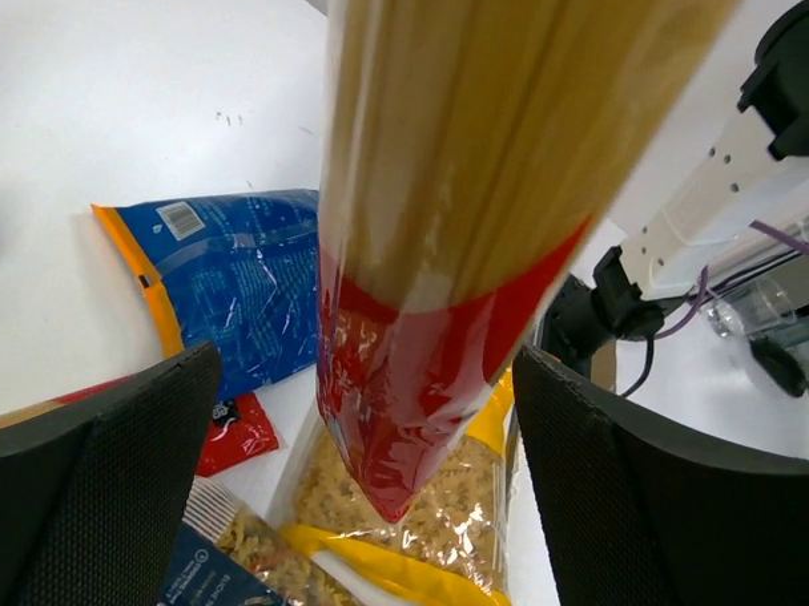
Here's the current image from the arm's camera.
Query: What forward advance puts the fingertips level with the packet at (x=221, y=266) in inches?
Result: 6.6 inches
Query: how much to nudge the hand left or right for the yellow bag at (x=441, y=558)
Measure in inches.
Result: 1.8 inches right
Query: Sideways adjustment for the packet at (x=221, y=266) in inches?
Result: 4.4 inches left
Query: What's the distance from my viewpoint to the yellow bag in inches?
Result: 13.7 inches
